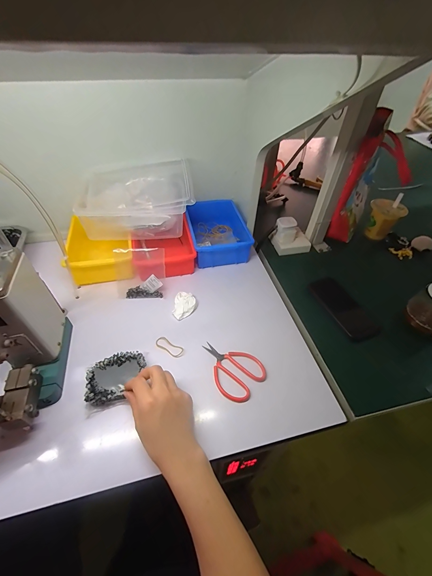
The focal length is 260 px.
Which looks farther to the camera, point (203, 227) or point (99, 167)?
point (203, 227)

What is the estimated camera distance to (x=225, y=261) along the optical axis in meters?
0.622

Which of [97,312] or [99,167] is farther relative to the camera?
[99,167]

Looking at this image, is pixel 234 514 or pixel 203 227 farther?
pixel 203 227

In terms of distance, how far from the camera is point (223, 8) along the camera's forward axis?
0.288m

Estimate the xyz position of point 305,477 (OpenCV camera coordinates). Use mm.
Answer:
(350, 738, 1033)

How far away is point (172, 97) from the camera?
0.555 m

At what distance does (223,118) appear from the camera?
1.972 ft

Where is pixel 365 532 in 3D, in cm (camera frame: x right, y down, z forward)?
(52.0, 85.0, 92.0)

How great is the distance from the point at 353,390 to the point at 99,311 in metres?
0.802

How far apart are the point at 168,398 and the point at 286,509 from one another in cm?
90.9

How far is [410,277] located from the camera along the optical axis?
2.913 feet

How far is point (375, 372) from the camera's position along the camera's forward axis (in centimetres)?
83.6

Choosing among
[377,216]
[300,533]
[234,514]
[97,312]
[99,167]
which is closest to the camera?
[234,514]

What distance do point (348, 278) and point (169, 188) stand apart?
0.719 m

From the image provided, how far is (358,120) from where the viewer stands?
1.699 ft

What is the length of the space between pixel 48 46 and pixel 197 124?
1.738ft

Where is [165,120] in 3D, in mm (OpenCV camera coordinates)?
(-113, -373, 590)

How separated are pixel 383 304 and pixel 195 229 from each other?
2.344ft

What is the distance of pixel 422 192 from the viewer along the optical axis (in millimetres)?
1027

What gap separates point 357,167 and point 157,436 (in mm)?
653

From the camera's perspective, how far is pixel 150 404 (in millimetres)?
338

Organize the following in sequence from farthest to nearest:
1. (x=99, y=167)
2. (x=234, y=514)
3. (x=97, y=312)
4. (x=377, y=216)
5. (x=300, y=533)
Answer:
(x=300, y=533) → (x=377, y=216) → (x=99, y=167) → (x=97, y=312) → (x=234, y=514)
